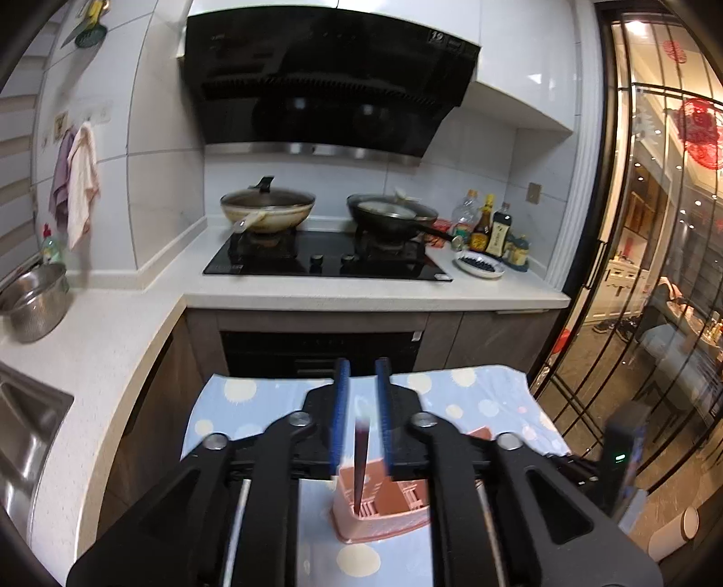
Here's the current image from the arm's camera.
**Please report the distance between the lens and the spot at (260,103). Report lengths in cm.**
77.0 cm.

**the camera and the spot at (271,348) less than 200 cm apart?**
Yes.

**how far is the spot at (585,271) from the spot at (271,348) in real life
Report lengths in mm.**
1206 mm.

